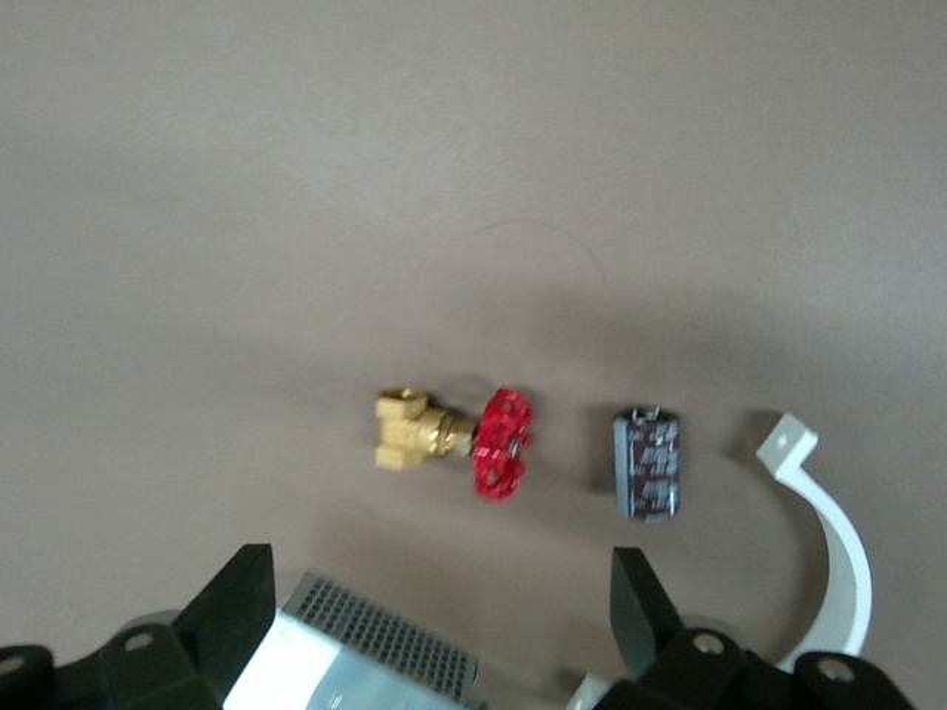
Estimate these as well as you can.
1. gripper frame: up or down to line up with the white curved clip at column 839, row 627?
down
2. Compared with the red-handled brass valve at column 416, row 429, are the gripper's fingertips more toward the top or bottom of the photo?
bottom
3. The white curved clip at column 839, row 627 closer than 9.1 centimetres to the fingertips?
nope
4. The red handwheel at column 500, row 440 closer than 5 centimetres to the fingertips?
nope
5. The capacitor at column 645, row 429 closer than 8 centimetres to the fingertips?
nope
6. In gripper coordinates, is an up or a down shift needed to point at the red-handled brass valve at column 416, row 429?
up
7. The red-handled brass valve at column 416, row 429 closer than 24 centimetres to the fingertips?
yep
